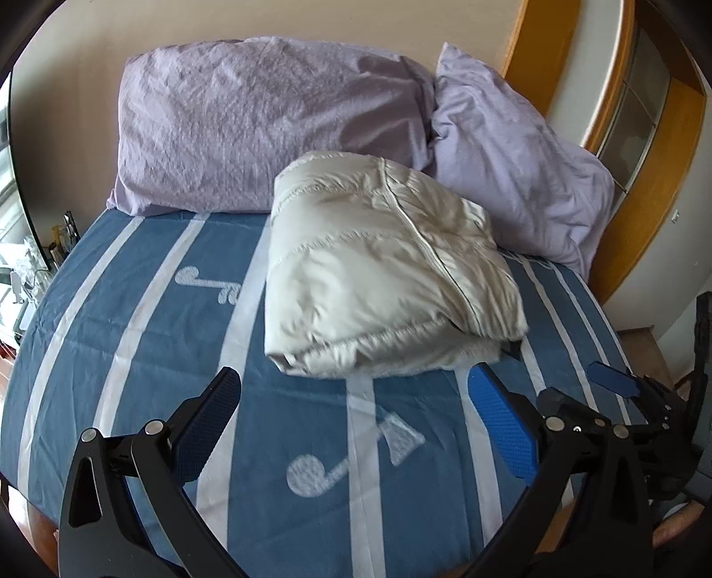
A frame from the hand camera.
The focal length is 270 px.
Camera-to-point at (423,511) range (mm)? A rough figure will do.
around 188 millimeters
Which is further into the scene, the point at (537,420) or the point at (375,509)?
the point at (375,509)
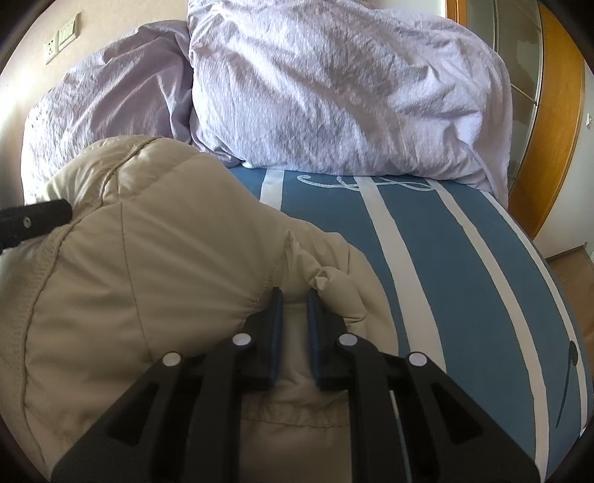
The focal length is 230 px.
Camera-to-point at (146,356) range (mm)? A rough figure will do.
around 73 millimeters
Which is further into the scene, the point at (482,210) or the point at (262,47)?
the point at (482,210)
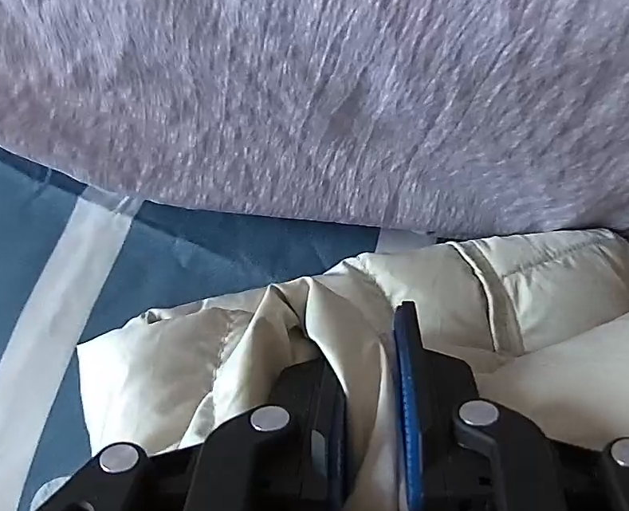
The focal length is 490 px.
Camera-to-point at (386,277) range (mm)? A rough figure will do.
around 176 millimeters
Which is further into the scene, the point at (20,328) or the point at (550,444)?
the point at (20,328)
